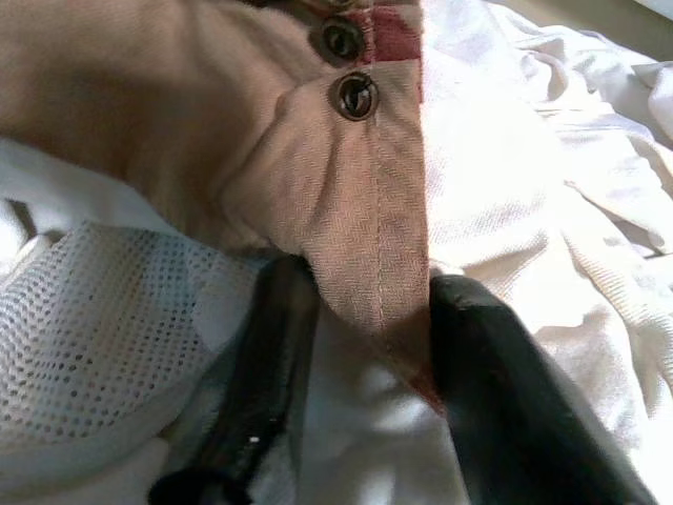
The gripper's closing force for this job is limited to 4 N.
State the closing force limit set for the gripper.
The closing force limit is 4 N.
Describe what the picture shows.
Two black gripper fingers are on either side of a fold of tan fabric with dark round fasteners, above a pile of white cloth that includes a mesh piece.
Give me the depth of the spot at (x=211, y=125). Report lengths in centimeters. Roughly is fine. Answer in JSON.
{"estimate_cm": 9}
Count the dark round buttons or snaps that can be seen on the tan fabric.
Two
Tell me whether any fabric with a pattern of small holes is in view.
Yes
